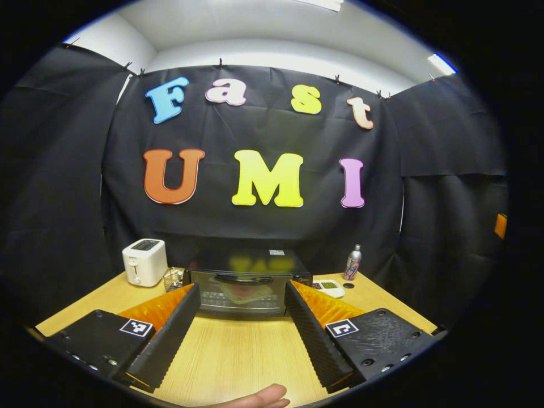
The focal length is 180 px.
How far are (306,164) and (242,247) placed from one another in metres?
0.53

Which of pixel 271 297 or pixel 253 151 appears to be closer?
pixel 271 297

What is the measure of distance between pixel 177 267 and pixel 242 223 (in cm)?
39.6

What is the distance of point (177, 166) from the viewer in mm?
733

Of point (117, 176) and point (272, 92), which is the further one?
point (272, 92)

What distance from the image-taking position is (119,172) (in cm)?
61.9

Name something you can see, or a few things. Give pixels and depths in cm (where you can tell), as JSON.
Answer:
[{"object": "small wire rack", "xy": [173, 278]}, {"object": "metal bottle", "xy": [352, 263], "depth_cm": 64.4}, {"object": "wooden table", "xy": [230, 357]}, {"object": "small dark cap", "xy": [348, 285], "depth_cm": 61.2}, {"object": "black electric oven", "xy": [245, 280], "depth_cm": 37.4}, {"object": "white toaster", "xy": [144, 262], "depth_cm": 44.7}]

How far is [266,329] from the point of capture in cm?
37.0

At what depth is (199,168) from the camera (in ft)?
2.48

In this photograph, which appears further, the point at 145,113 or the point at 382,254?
the point at 382,254

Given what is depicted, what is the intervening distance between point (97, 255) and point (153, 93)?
102.3cm

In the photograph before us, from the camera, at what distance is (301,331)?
0.09 m

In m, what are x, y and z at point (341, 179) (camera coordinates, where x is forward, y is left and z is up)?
(0.848, -0.350, 0.135)

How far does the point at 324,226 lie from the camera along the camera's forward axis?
83.1 cm

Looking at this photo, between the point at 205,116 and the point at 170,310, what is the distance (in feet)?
3.01

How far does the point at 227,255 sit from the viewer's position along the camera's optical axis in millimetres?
511

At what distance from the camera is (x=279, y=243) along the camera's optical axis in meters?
0.80

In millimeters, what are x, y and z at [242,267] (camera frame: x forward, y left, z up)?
(421, 70, -181)
